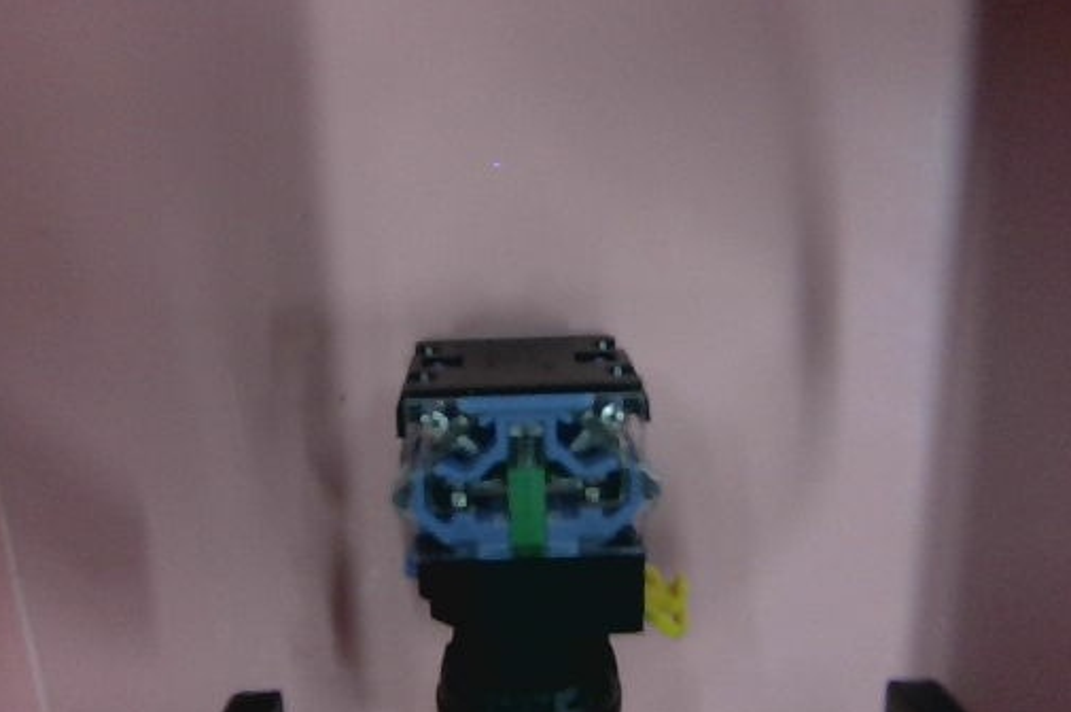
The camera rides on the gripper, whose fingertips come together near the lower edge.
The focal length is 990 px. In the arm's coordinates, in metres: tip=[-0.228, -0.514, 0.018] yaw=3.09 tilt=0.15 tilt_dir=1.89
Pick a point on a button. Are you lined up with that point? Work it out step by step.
Button: at (520, 571)
Spot straight below the gripper: (578, 706)
Gap right in the image ~ -0.010 m
Gap up in the image ~ 0.033 m
Image right, in the arm's axes = (cos(yaw), sin(yaw)) = (cos(3.09), sin(3.09)) = (-0.999, 0.052)
Image up, in the arm's axes = (-sin(yaw), cos(yaw)) = (-0.052, -0.999)
Move = gap right * image right + gap up * image up = -0.010 * (-0.999, 0.052) + 0.033 * (-0.052, -0.999) = (0.008, -0.033) m
Goal = tip + move = (-0.228, -0.514) + (0.008, -0.033) = (-0.220, -0.547) m
Length of the move = sqrt(0.008**2 + (-0.033)**2) = 0.034 m
Lined up (within 0.02 m)? 0.034 >= 0.02, so no
